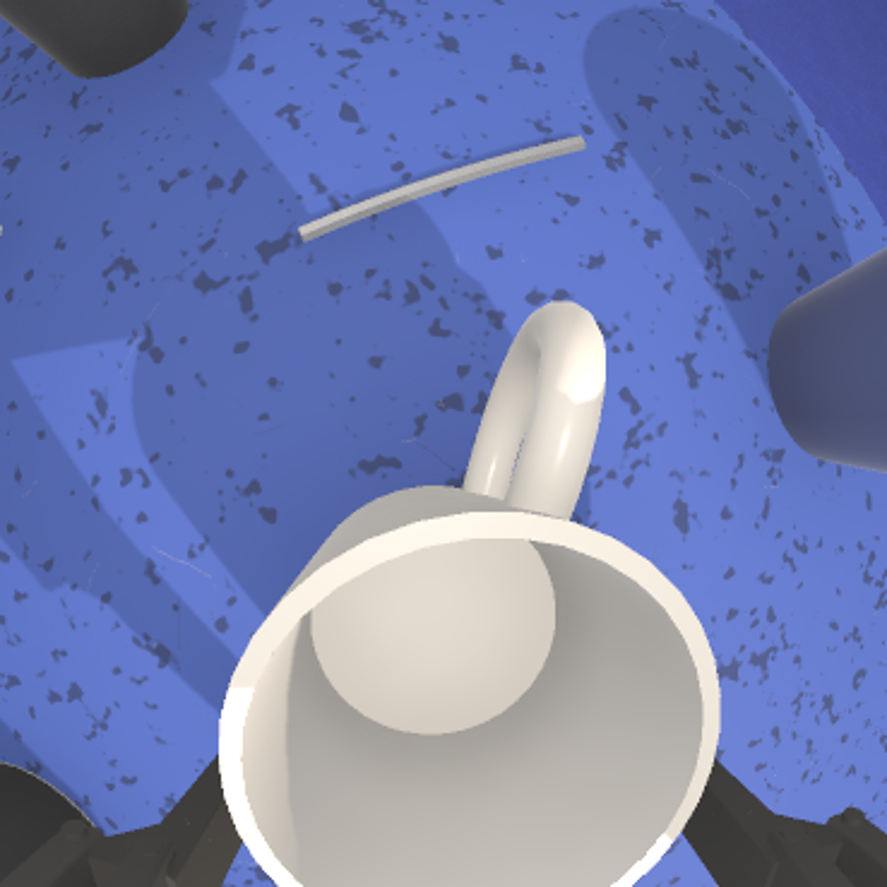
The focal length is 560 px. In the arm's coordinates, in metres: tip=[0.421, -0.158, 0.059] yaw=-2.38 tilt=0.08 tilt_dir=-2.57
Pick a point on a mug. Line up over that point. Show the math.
Mug: pixel (474, 691)
Spot straight below the gripper: (454, 729)
Gap right in the image ≈ 0.005 m
Gap up in the image ≈ 0.014 m
Image right, in the arm's axes = (cos(yaw), sin(yaw)) = (cos(-2.38), sin(-2.38)) = (-0.724, -0.690)
Image up, in the arm's axes = (-sin(yaw), cos(yaw)) = (0.690, -0.724)
Move = gap right * image right + gap up * image up = 0.005 * (-0.724, -0.690) + 0.014 * (0.690, -0.724) = (0.006, -0.014) m
Goal = tip + move = (0.421, -0.158) + (0.006, -0.014) = (0.427, -0.172) m
Length of the move = sqrt(0.006^2 + (-0.014)^2) = 0.015 m
Already lined up (within 0.02 m)? 0.015 < 0.02, so yes
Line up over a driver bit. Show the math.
Driver bit: pixel (438, 183)
Spot straight below the gripper: (454, 729)
Gap right in the image ≈ -0.007 m
Gap up in the image ≈ 0.146 m
Image right, in the arm's axes = (cos(yaw), sin(yaw)) = (cos(-2.38), sin(-2.38)) = (-0.724, -0.690)
Image up, in the arm's axes = (-sin(yaw), cos(yaw)) = (0.690, -0.724)
Move = gap right * image right + gap up * image up = -0.007 * (-0.724, -0.690) + 0.146 * (0.690, -0.724) = (0.106, -0.101) m
Goal = tip + move = (0.421, -0.158) + (0.106, -0.101) = (0.527, -0.259) m
Length of the move = sqrt(0.106^2 + (-0.101)^2) = 0.146 m
Already lined up (within 0.02 m)? 0.146 >= 0.02, so no
